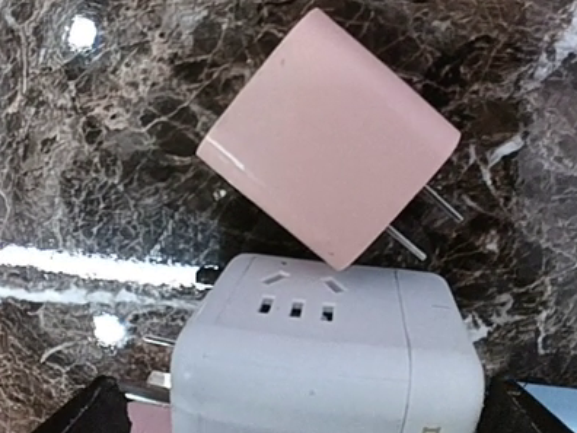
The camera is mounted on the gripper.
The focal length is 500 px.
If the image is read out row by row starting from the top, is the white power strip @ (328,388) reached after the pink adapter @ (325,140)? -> yes
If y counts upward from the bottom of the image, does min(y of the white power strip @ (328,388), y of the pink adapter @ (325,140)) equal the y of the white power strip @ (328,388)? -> yes
